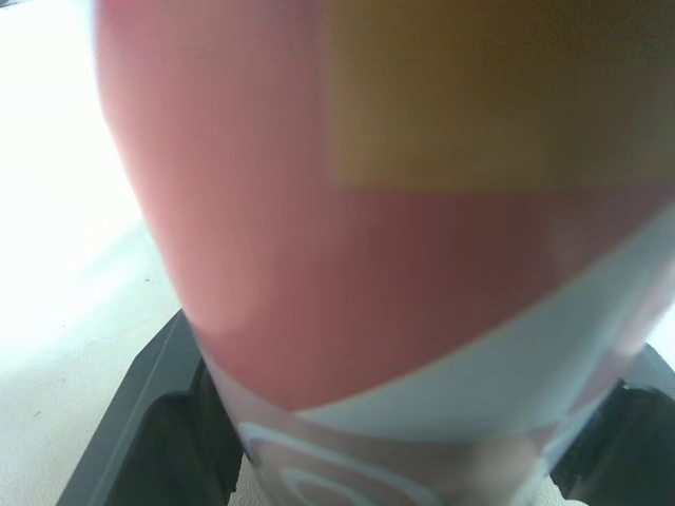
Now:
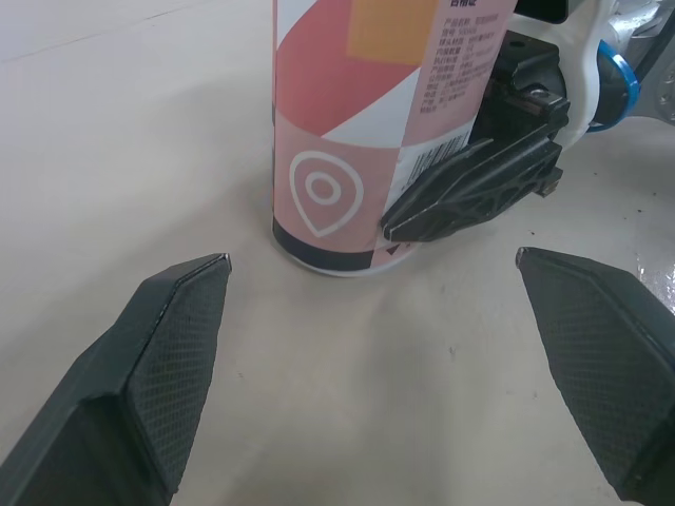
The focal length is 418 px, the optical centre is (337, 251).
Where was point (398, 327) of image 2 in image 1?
out of view
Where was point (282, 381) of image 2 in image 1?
out of view
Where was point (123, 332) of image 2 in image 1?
on the gripper
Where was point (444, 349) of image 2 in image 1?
out of view
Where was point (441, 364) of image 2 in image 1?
out of view
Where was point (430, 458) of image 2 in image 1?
out of view
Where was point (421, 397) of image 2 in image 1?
out of view
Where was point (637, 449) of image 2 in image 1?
on the gripper
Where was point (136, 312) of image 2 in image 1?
on the gripper
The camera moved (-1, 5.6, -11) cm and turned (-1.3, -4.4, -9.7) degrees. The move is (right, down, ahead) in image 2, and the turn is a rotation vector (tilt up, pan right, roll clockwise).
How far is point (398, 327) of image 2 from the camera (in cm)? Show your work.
Same point in image 1: out of view, so can't triangulate
Estimated depth ≈ 14.6 cm
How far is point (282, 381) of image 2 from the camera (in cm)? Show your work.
Same point in image 1: out of view, so can't triangulate
Estimated depth ≈ 12.8 cm
